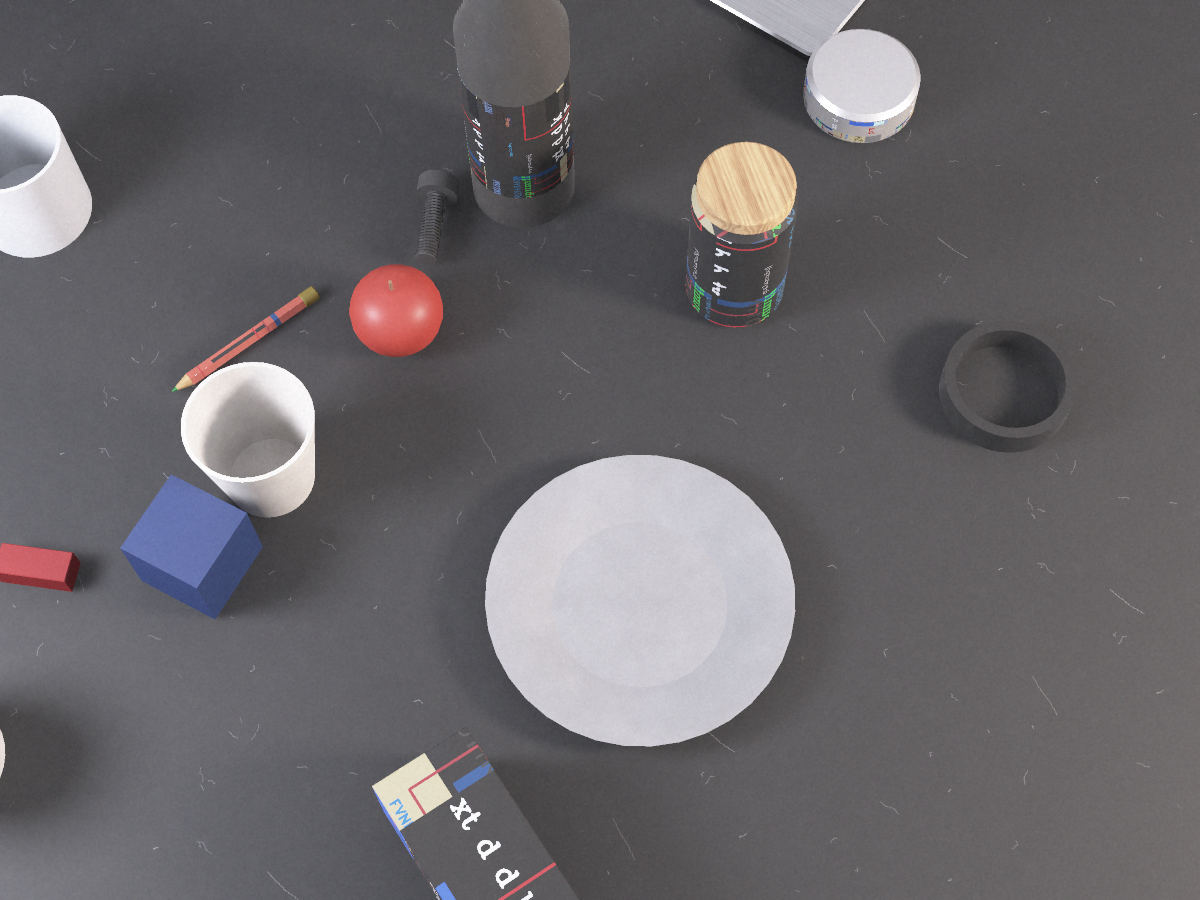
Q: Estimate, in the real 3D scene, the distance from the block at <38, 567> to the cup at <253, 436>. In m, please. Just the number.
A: 0.17
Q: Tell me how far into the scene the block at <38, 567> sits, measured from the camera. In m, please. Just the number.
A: 1.21
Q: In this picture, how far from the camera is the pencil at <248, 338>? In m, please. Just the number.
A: 1.29
